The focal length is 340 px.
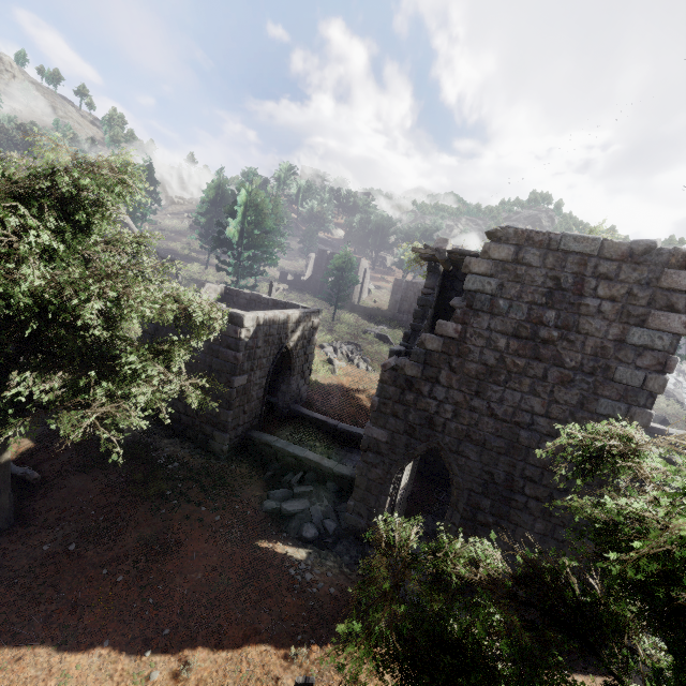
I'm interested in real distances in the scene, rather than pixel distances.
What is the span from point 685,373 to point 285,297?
267 feet

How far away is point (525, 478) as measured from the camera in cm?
846

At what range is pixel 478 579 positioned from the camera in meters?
3.78

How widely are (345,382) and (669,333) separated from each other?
1626 cm

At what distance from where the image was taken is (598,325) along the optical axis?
755 cm

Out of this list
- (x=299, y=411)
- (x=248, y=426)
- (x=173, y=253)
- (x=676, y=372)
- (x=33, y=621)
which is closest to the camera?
(x=33, y=621)

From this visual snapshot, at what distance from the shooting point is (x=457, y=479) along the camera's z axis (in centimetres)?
905

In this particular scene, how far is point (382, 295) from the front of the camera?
59.0m

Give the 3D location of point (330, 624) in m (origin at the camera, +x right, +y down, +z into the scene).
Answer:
(-0.27, 6.22, 7.59)

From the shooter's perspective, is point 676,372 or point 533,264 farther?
point 676,372

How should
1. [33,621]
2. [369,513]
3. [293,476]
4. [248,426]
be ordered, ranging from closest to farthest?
1. [33,621]
2. [369,513]
3. [293,476]
4. [248,426]

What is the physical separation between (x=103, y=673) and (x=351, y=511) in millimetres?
6232

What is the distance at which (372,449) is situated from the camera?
32.4 ft

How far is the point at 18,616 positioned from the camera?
6.30 m

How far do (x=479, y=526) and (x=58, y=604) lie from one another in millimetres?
9404

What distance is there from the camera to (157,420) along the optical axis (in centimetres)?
1290

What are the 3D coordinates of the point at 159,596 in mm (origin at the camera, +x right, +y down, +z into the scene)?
(-3854, 5315, 7191)

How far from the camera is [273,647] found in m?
6.91

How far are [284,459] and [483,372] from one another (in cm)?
766

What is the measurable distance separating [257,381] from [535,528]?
958 centimetres

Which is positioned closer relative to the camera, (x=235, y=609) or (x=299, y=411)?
(x=235, y=609)

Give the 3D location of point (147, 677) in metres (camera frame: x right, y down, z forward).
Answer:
(-3.46, 5.92, 6.07)

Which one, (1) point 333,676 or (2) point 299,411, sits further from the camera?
(2) point 299,411
